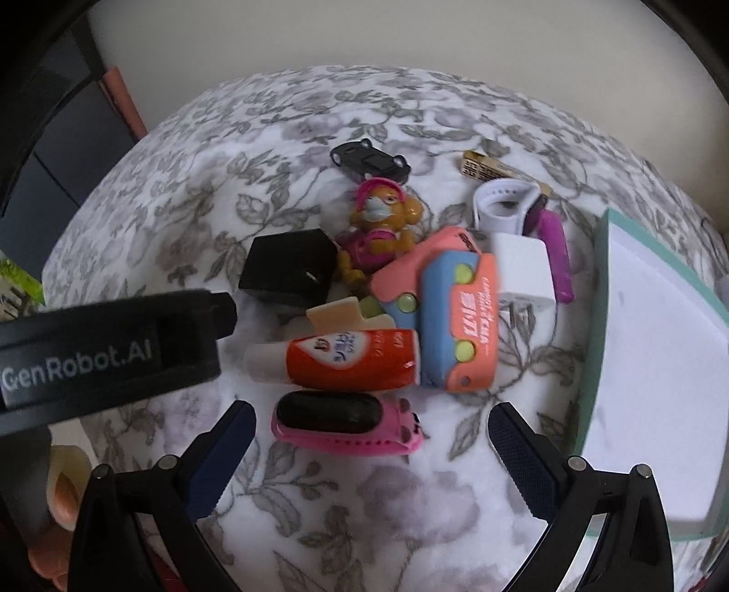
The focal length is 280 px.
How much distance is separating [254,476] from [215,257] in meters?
0.168

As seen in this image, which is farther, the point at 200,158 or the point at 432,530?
the point at 200,158

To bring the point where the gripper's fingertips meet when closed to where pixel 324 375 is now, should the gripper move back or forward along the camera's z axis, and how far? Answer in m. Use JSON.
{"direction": "back", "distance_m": 0.022}

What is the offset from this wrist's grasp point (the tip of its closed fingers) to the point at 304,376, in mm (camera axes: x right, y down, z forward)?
(-27, -14, -20)

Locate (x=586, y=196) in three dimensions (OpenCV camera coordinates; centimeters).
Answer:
(21.3, -12.3, 19.5)

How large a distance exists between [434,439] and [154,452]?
0.193 m

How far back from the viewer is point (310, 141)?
256 mm

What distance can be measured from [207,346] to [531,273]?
0.161m

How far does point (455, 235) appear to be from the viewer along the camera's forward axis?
0.505 ft

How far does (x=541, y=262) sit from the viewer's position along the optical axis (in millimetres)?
145

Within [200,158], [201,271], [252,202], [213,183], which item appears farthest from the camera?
[200,158]

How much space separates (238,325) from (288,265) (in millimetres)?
60

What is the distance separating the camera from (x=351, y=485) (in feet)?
0.432

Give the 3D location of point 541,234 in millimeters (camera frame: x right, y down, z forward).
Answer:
(131, -66, 178)

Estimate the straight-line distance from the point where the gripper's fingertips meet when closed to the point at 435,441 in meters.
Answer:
0.045

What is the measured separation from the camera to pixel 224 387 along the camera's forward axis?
0.158 meters

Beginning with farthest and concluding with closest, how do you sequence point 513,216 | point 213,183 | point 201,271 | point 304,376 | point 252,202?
1. point 213,183
2. point 252,202
3. point 201,271
4. point 513,216
5. point 304,376

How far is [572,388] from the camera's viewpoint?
138 mm

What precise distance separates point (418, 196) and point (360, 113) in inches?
6.39

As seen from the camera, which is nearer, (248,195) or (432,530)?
(432,530)

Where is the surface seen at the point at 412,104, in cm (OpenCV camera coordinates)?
(5.4, -27.6, 27.5)

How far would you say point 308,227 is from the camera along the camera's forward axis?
0.202 metres

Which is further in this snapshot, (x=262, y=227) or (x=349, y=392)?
(x=262, y=227)

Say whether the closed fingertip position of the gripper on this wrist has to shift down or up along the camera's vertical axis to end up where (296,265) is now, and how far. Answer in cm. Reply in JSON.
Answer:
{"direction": "up", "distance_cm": 6.7}

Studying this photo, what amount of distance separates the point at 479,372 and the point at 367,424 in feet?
0.208

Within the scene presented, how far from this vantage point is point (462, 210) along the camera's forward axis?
19.7 centimetres

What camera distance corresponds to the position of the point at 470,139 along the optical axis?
0.754 ft
